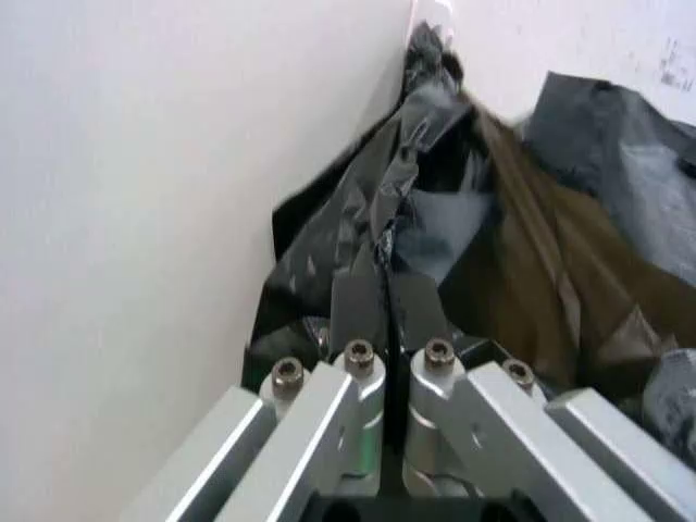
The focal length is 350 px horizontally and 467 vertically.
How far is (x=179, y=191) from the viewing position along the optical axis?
0.324 metres

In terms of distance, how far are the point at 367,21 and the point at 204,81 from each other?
166 mm

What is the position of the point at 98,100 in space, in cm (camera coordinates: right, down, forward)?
(-19.8, -9.7, 27.7)

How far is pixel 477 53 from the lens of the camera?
0.431 m

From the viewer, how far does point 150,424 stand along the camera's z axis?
1.238 feet

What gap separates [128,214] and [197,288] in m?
0.082

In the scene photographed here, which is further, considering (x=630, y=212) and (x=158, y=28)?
(x=158, y=28)

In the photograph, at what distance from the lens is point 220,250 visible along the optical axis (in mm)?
358

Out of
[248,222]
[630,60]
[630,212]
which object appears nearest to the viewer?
[630,212]

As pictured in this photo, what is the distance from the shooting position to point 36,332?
0.303 metres

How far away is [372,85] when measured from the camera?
38.2 centimetres

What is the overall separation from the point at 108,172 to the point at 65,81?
56 millimetres

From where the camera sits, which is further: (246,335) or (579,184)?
(246,335)

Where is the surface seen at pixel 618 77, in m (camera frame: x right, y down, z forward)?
(0.437, -0.226, 0.570)

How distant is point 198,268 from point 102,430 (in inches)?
6.28

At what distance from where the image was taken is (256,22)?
1.022ft

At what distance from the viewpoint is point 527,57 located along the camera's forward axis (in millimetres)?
468

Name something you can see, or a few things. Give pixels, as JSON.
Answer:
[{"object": "bag", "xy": [511, 219]}]
